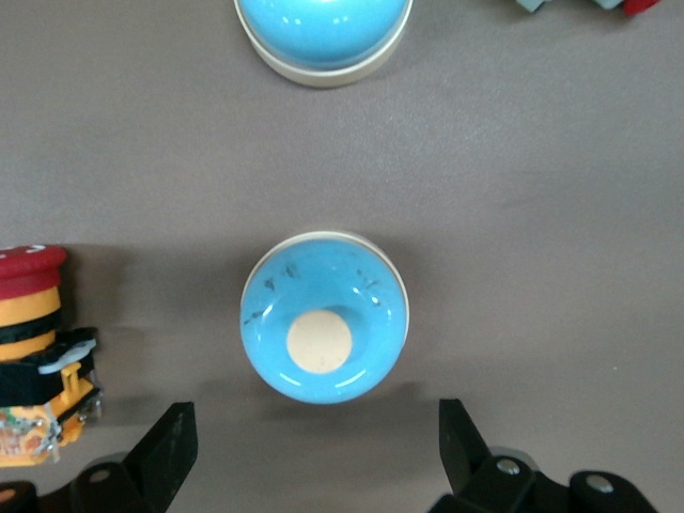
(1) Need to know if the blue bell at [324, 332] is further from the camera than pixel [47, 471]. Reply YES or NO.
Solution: NO
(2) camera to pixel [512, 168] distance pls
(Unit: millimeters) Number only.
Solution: 157
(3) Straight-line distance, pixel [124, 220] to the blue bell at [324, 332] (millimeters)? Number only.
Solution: 95
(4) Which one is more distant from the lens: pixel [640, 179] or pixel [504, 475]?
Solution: pixel [640, 179]
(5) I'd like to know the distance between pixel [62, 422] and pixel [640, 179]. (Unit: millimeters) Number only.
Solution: 234
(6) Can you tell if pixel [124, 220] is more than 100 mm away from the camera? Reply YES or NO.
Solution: YES
